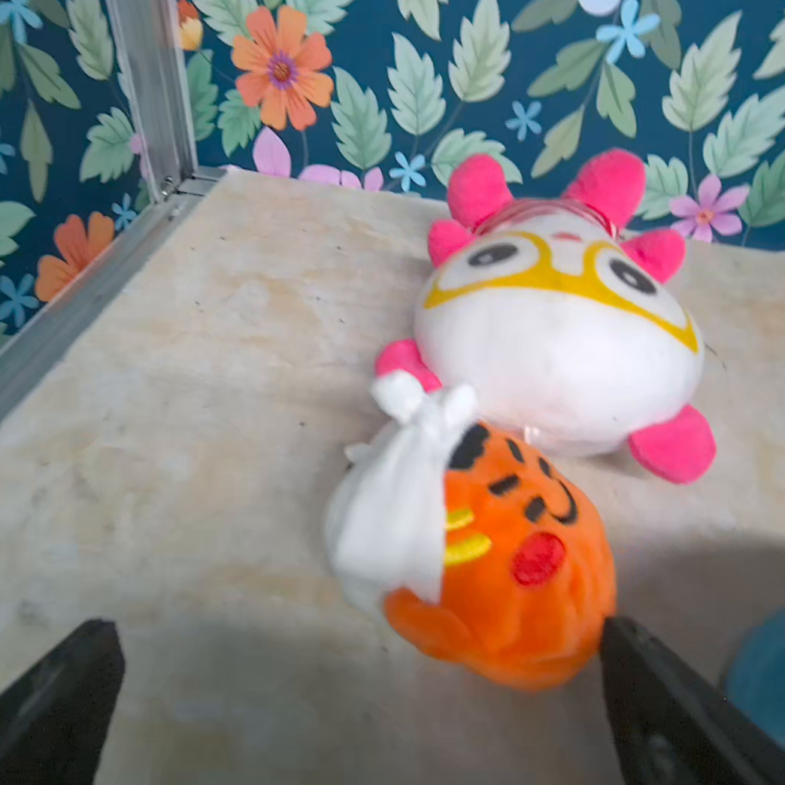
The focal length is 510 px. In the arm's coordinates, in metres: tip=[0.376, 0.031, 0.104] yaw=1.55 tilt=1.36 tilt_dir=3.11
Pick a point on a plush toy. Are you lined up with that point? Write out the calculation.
Plush toy: at (549, 319)
Where the gripper would land if lowered vertically: (346, 784)
Offset right in the image ≈ 0.070 m
Offset up in the image ≈ 0.116 m
Image right, in the arm's axes = (cos(yaw), sin(yaw)) = (cos(1.55), sin(1.55)) = (0.021, 1.000)
Image up, in the arm's axes = (-sin(yaw), cos(yaw)) = (-1.000, 0.021)
Move = offset right · image right + offset up · image up = 0.070 · (0.021, 1.000) + 0.116 · (-1.000, 0.021) = (-0.115, 0.072) m
Goal = tip + move = (0.376, 0.031) + (-0.115, 0.072) = (0.261, 0.103) m
Distance to move = √((-0.115)² + 0.072²) = 0.136 m
Lined up (within 0.02 m)? 0.136 ≥ 0.02, so no
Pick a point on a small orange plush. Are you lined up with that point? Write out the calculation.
Small orange plush: at (528, 582)
Where the gripper would land if lowered vertically: (346, 784)
Offset right in the image ≈ 0.046 m
Offset up in the image ≈ 0.030 m
Image right, in the arm's axes = (cos(yaw), sin(yaw)) = (cos(1.55), sin(1.55)) = (0.021, 1.000)
Image up, in the arm's axes = (-sin(yaw), cos(yaw)) = (-1.000, 0.021)
Move = offset right · image right + offset up · image up = 0.046 · (0.021, 1.000) + 0.030 · (-1.000, 0.021) = (-0.029, 0.047) m
Goal = tip + move = (0.376, 0.031) + (-0.029, 0.047) = (0.347, 0.078) m
Distance to move = √((-0.029)² + 0.047²) = 0.055 m
Lined up (within 0.02 m)? 0.055 ≥ 0.02, so no
